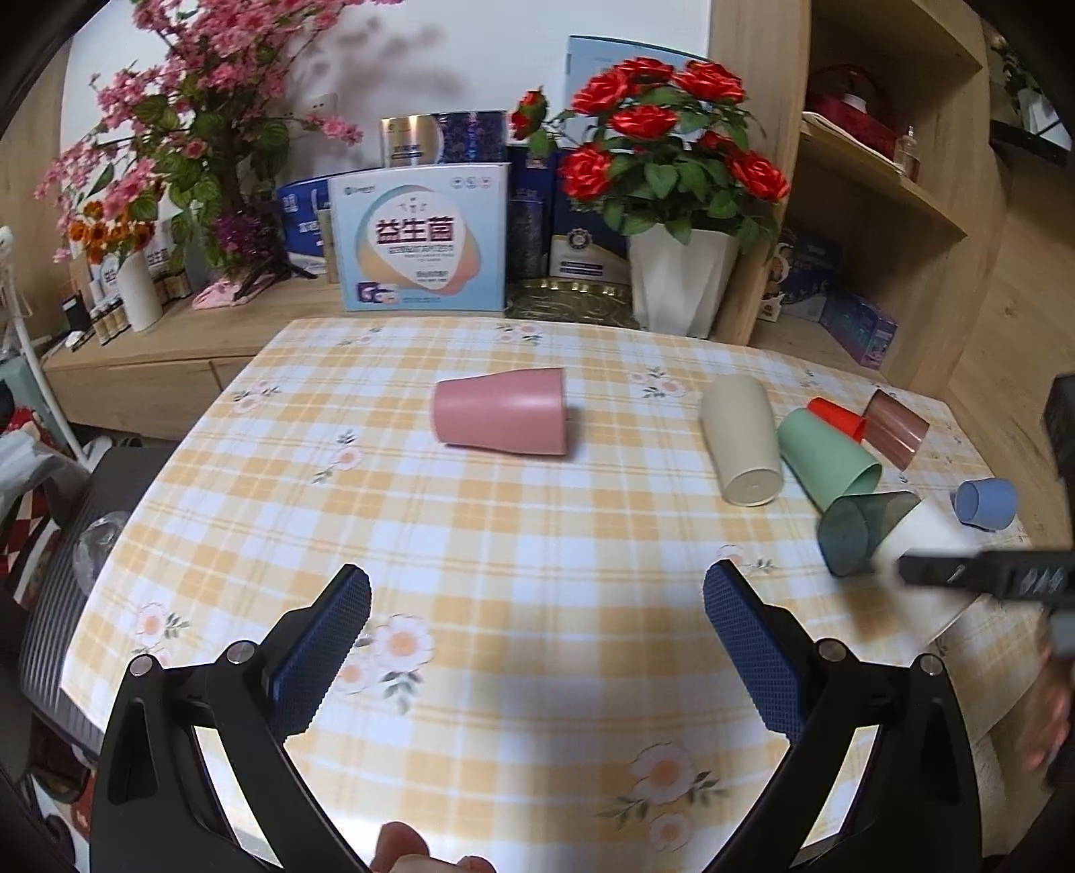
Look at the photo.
### Give your best guess for how wide the pink cup seen at (517, 410) is. In millimetres, please.
Something like 61 mm.

### how big is the pink cup seen at (517, 410) lengthwise
In millimetres, please.
Around 106 mm long.

### Which sits further from the lens, the white pot seen at (677, 283) or the teal cup seen at (830, 465)?
The white pot, it's more distant.

